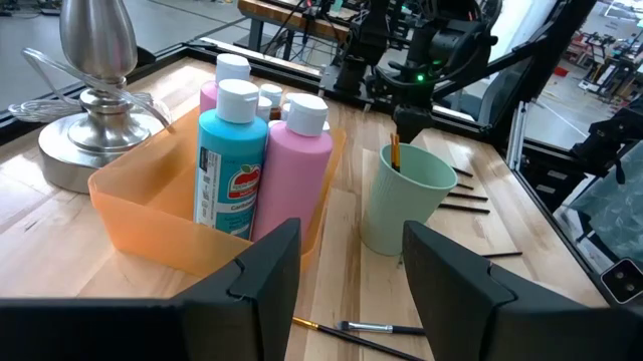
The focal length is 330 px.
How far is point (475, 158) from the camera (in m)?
0.667
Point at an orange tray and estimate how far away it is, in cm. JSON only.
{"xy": [142, 189], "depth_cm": 32.3}
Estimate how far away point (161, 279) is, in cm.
27.4
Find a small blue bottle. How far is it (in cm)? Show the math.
Location: (233, 130)
Opposite edges: (198, 152), (262, 162)
Apparent size = √((262 − 198)² + (162 − 152)²) = 65 px
Physical size ≈ 4.6 cm
Depth = focal length × physical size / apparent size = 330 × 4.6 / 65 = 23.4 cm
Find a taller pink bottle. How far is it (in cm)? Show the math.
Location: (299, 144)
Opposite edges: (264, 164), (322, 175)
Apparent size = √((322 − 264)² + (175 − 164)²) = 59 px
Physical size ≈ 4.4 cm
Depth = focal length × physical size / apparent size = 330 × 4.4 / 59 = 24.6 cm
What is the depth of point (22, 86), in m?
2.025
